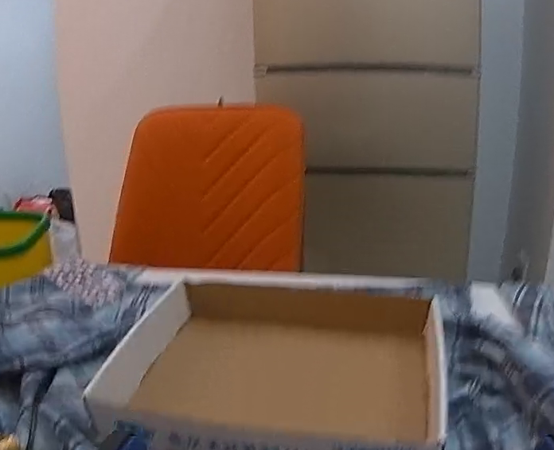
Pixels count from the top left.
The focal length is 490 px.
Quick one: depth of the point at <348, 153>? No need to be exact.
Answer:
112 cm
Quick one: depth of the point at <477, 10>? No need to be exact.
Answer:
96 cm
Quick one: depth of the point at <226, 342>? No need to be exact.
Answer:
43 cm
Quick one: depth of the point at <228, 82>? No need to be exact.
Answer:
163 cm
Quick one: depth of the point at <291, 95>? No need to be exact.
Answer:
111 cm
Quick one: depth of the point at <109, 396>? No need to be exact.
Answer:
33 cm
